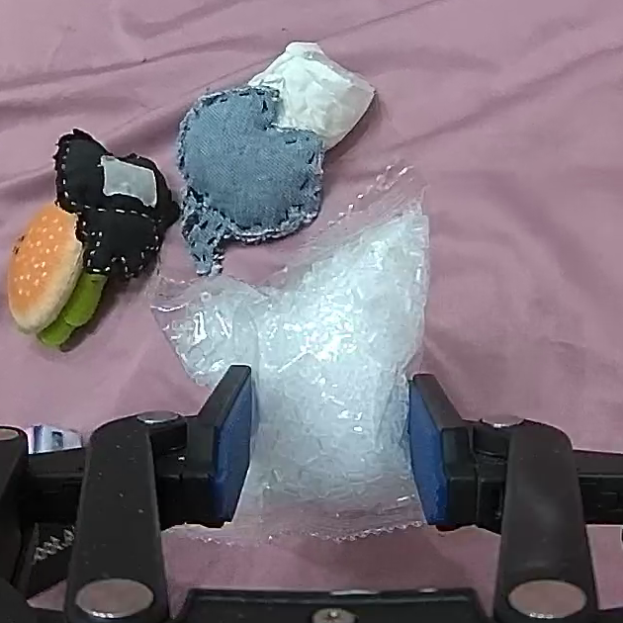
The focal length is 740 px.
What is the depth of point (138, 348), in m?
0.26
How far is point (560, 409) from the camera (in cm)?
19.4
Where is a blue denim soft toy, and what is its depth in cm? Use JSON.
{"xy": [253, 178], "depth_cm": 25.6}
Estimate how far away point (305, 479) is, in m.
0.13
